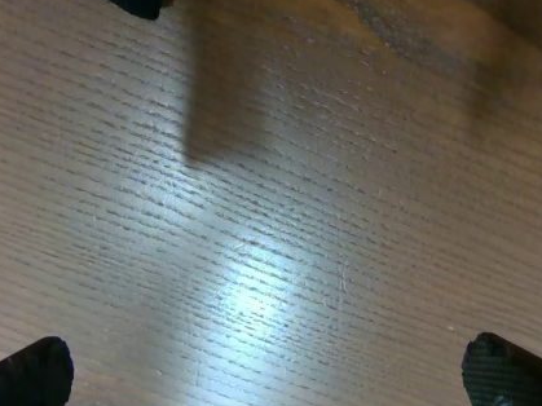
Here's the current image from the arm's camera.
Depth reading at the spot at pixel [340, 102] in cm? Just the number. 12.7
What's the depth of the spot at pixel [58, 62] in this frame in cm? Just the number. 12.7
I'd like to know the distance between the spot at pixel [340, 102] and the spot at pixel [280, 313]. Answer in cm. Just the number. 8.5
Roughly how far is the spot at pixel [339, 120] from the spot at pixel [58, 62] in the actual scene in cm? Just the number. 8.7
